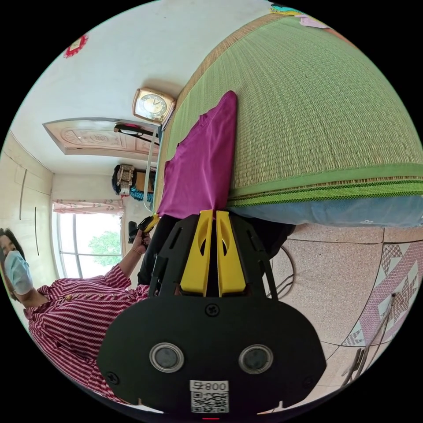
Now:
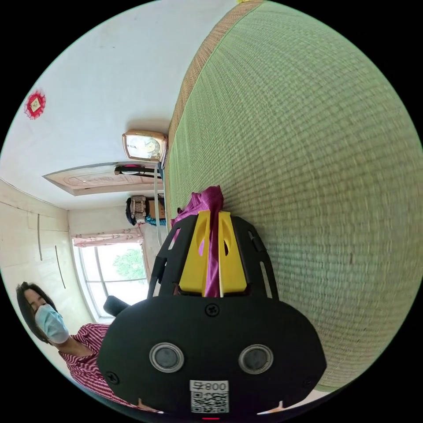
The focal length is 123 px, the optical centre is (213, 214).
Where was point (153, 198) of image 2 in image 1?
[142, 169]
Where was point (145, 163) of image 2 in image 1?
[146, 124]
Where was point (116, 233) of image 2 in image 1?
[97, 202]
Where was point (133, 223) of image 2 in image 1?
[117, 191]
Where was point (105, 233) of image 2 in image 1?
[86, 201]
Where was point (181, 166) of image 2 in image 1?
[191, 109]
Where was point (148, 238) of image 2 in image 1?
[129, 212]
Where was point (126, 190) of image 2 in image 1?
[117, 156]
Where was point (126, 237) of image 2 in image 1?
[107, 207]
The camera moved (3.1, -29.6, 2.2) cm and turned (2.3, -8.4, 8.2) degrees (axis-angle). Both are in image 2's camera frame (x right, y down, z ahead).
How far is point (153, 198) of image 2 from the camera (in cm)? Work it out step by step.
In image 1: (142, 169)
Lens distortion: too large to triangulate
Depth ≈ 263.2 cm
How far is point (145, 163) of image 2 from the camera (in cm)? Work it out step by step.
In image 1: (146, 124)
Lens distortion: too large to triangulate
Depth ≈ 122.6 cm
